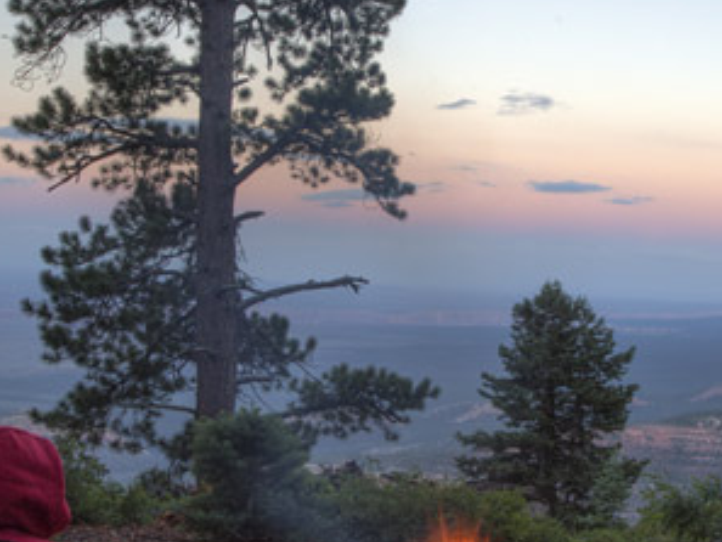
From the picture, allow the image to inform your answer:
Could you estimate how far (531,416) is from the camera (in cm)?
1362

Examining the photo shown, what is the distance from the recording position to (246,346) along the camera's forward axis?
43.5ft

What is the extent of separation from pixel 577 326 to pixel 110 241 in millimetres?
6372

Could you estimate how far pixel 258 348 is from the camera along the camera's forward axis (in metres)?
13.3

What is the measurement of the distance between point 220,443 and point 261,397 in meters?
5.52

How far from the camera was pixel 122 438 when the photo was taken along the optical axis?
42.5ft

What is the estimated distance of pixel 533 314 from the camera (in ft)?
46.6

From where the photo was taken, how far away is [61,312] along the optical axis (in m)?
11.8

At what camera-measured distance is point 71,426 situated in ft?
38.7

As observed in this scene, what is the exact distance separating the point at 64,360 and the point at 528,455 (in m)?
6.20

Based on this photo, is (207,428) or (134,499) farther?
(134,499)

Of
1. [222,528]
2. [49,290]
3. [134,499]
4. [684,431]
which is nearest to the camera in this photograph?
[222,528]

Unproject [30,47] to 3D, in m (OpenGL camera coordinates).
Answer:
(-3.42, 2.34, -11.46)

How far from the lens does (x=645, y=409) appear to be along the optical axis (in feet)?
243

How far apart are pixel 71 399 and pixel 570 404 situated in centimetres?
651

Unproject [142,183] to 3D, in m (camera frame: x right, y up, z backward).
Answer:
(-2.59, 1.03, -12.72)

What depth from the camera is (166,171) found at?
1261cm

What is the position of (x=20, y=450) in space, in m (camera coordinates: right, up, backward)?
(-0.88, -0.49, -2.74)

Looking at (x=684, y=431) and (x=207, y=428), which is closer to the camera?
(x=207, y=428)

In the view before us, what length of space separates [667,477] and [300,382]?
5.55m

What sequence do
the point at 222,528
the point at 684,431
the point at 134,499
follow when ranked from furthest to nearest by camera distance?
the point at 684,431, the point at 134,499, the point at 222,528

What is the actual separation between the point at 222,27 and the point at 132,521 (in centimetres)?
561

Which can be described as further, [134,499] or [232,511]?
[134,499]
